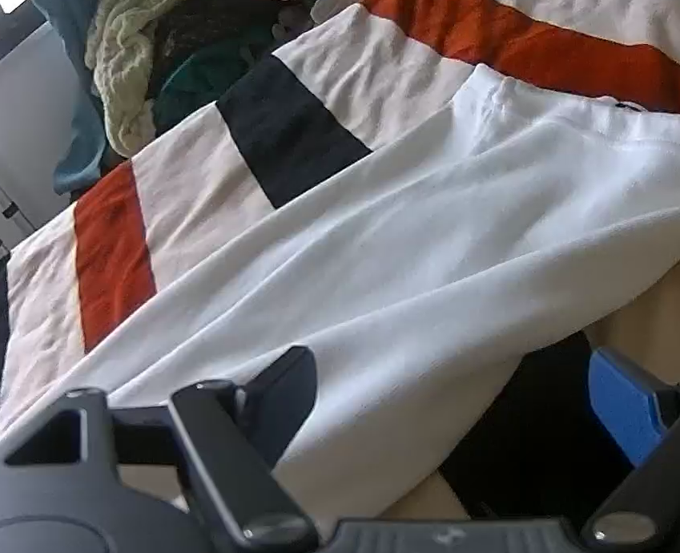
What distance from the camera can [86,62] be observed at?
1414 millimetres

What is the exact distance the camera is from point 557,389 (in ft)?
0.771

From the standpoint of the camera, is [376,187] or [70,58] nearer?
[376,187]

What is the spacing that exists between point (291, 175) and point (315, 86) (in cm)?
13.2

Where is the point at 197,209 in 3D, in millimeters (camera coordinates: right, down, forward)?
(-130, -58, 530)

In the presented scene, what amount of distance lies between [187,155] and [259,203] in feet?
0.535

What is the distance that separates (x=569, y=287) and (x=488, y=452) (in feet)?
0.254

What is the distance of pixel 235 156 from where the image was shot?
0.555m

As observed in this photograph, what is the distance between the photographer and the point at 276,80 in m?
0.621

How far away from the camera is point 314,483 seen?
23.8 cm

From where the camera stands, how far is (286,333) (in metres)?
0.349

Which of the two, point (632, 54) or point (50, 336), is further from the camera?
point (50, 336)

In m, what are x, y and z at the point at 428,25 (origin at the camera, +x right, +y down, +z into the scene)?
(0.082, -0.248, 0.552)

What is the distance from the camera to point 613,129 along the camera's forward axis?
29.8 centimetres

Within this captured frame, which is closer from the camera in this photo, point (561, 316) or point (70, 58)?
point (561, 316)

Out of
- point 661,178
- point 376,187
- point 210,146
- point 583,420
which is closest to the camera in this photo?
point 583,420

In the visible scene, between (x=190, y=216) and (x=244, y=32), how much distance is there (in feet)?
2.844

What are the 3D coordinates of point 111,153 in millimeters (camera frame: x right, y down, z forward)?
(-585, -291, 1412)

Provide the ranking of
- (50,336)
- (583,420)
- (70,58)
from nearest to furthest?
(583,420)
(50,336)
(70,58)

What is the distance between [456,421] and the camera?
23.8 centimetres

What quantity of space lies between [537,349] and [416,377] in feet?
0.191

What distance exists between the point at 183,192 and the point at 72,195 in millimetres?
1085

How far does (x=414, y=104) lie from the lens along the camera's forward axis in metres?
0.479
